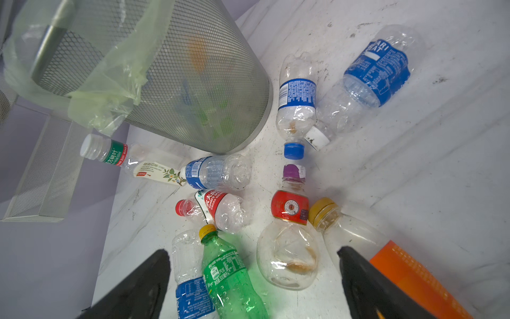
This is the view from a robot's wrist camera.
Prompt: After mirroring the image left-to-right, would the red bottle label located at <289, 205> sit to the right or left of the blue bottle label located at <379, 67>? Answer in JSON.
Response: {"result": "right"}

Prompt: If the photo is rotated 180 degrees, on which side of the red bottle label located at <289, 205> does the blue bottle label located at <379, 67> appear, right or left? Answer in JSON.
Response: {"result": "left"}

